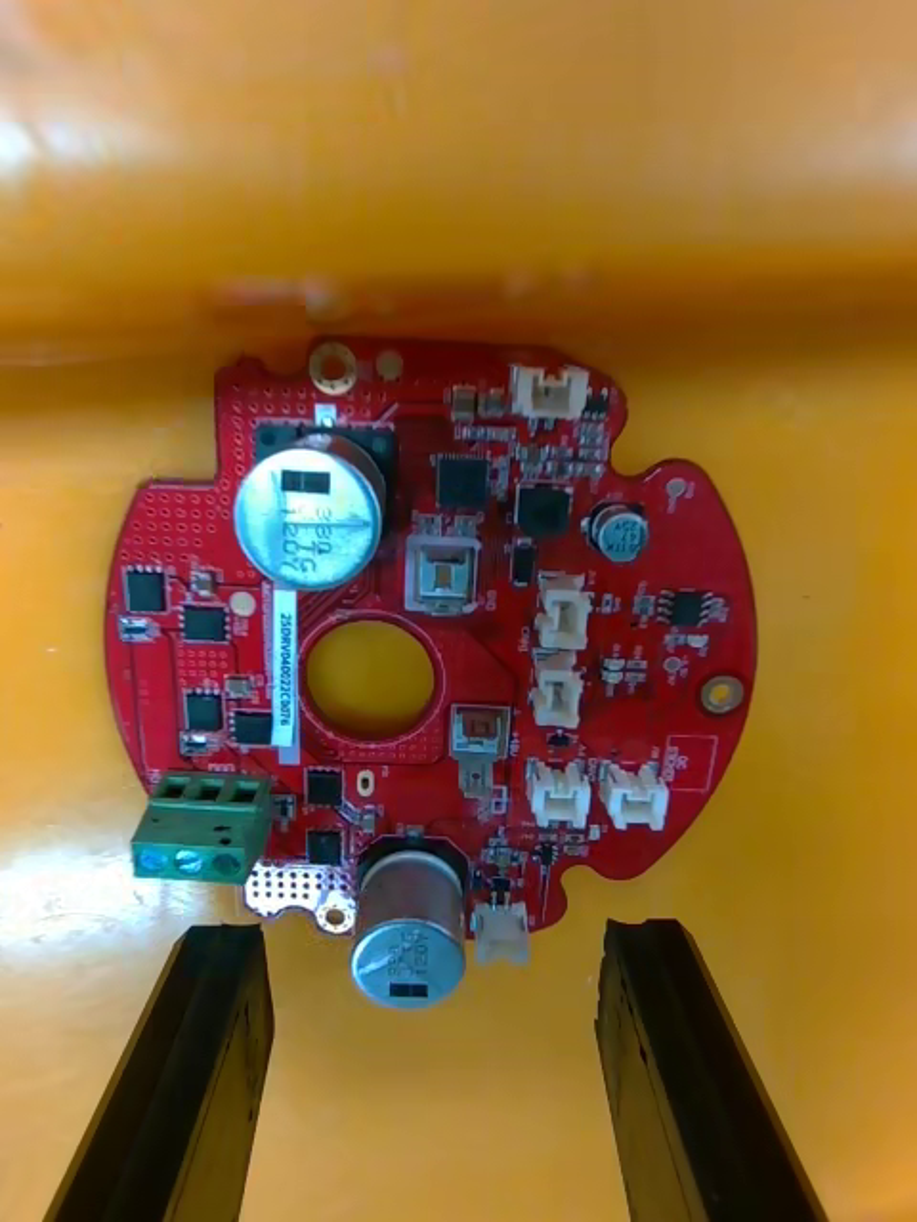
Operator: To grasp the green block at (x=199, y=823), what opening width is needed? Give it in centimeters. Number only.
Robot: 1.8
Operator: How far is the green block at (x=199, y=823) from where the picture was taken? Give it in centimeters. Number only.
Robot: 10.3
